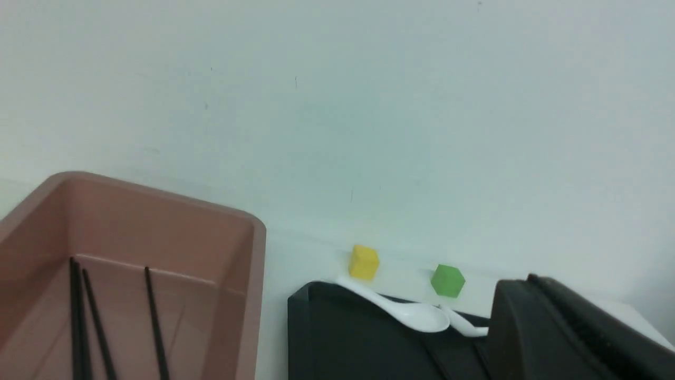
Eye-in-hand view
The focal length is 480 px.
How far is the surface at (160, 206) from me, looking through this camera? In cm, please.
53.5 cm.
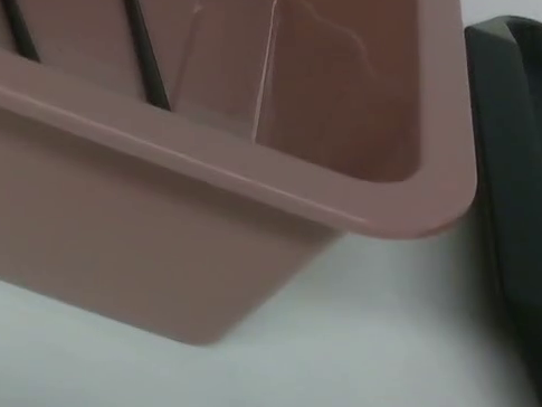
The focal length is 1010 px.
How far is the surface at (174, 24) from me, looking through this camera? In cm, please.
43.4 cm.
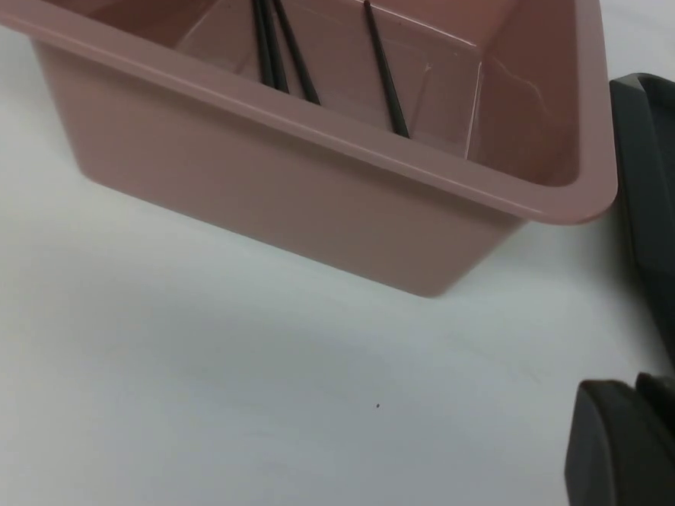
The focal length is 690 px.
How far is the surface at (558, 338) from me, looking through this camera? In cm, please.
30.6 cm.
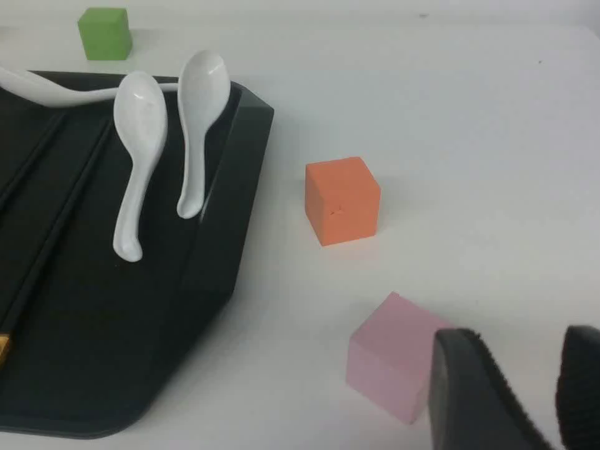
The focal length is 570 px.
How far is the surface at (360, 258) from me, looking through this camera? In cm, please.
32.6 cm.
